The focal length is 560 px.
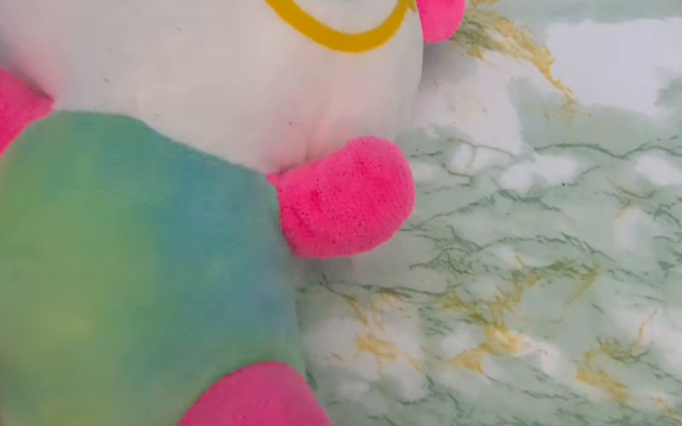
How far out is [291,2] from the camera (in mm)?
140

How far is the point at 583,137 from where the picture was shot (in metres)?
0.200

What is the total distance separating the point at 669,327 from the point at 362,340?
0.100 meters

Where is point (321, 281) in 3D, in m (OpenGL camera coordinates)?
(-0.004, -0.021, -0.185)

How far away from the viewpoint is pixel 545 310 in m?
0.175

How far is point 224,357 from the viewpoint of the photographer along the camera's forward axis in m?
0.126

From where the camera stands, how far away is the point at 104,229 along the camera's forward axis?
12.7 cm

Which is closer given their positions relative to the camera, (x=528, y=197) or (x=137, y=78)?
(x=137, y=78)

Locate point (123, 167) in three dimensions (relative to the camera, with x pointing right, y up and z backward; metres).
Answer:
(-0.045, 0.009, -0.131)

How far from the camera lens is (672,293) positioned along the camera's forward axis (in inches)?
6.83

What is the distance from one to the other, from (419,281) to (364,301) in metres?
0.019

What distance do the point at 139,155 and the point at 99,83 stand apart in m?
0.018

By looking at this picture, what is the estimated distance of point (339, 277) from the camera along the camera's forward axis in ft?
0.609

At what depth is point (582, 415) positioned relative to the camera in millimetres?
161

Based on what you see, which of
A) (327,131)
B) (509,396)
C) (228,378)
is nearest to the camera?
(228,378)

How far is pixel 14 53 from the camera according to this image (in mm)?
150

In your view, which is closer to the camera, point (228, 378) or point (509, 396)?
point (228, 378)

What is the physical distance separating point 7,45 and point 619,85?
0.652 ft

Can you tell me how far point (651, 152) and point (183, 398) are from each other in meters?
0.175

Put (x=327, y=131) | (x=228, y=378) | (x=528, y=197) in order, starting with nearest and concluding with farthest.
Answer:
(x=228, y=378)
(x=327, y=131)
(x=528, y=197)

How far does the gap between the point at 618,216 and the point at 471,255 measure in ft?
0.179

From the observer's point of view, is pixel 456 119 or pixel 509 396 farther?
pixel 456 119

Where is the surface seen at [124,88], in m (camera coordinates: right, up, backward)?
(-0.046, 0.026, -0.134)
